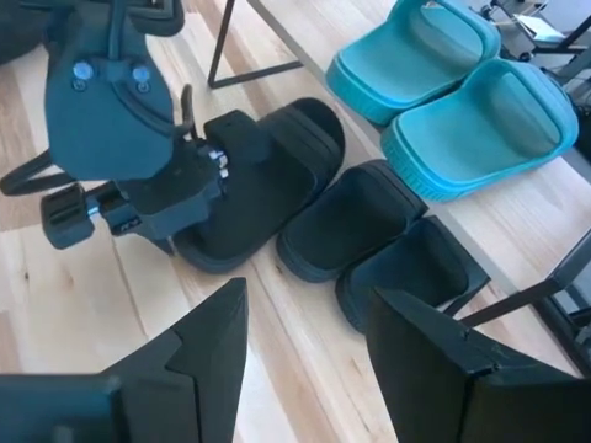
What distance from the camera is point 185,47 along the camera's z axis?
0.54 metres

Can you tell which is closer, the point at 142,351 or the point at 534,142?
the point at 142,351

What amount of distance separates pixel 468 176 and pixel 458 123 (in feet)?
0.21

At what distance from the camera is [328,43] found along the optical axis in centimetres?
38.1

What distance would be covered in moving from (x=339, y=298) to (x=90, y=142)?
11.35 inches

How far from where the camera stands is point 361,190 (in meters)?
0.47

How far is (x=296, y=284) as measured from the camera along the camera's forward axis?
0.42 metres

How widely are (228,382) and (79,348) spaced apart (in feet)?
0.99

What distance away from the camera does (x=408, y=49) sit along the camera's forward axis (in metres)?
0.39

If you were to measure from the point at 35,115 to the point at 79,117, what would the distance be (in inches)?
11.61

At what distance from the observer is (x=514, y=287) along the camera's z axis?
318 mm

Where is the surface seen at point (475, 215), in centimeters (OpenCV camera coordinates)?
(14.7, -0.4, 33.7)

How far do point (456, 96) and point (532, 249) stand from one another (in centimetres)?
14.7

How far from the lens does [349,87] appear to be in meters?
0.32

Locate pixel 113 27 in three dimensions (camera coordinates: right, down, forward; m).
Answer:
(-0.084, -0.090, 0.179)

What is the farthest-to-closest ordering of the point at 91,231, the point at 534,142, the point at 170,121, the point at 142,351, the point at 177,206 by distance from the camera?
the point at 534,142 → the point at 91,231 → the point at 177,206 → the point at 170,121 → the point at 142,351

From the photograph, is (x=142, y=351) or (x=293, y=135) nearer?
(x=142, y=351)

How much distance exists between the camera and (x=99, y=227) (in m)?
0.37

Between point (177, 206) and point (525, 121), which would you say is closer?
point (177, 206)

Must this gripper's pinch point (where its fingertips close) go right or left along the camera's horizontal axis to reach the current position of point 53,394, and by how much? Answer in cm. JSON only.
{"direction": "left", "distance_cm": 2.5}

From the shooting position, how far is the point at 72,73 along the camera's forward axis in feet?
0.56

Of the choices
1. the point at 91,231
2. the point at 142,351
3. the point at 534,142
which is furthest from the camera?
the point at 534,142

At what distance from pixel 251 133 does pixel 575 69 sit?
3263mm

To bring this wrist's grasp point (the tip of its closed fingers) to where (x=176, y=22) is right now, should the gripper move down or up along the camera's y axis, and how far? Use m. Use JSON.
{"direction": "up", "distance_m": 0.132}

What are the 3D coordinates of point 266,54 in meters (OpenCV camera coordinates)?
(-0.043, -0.247, 0.592)

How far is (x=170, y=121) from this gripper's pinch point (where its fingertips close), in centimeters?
14.2

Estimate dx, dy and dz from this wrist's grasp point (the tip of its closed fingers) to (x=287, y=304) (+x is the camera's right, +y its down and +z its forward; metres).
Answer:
(-0.012, 0.065, 0.294)
